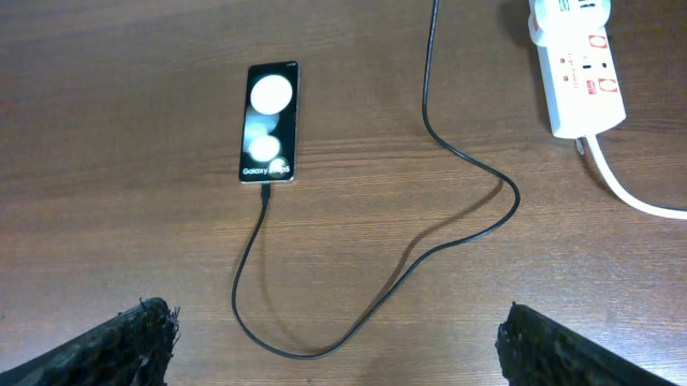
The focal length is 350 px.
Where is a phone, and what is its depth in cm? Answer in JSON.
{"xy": [271, 117], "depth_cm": 44.5}
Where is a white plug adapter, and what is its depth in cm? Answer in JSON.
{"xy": [566, 20], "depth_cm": 36.4}
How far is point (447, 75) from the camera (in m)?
0.43
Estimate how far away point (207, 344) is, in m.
0.39
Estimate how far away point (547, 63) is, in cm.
39.1
